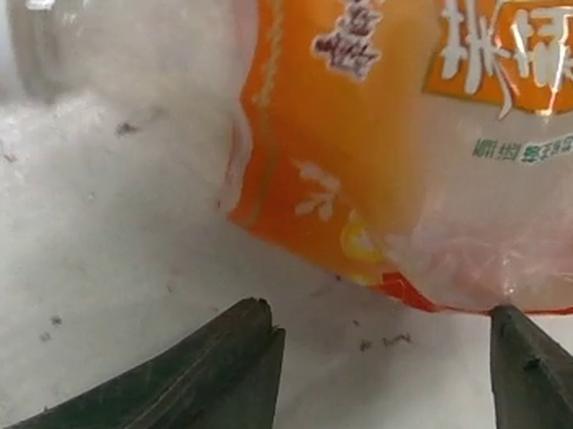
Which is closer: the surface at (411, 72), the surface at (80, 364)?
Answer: the surface at (411, 72)
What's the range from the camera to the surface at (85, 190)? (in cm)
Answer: 16 cm
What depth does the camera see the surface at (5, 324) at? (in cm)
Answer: 16 cm
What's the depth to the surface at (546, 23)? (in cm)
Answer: 12 cm
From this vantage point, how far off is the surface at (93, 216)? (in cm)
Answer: 16 cm
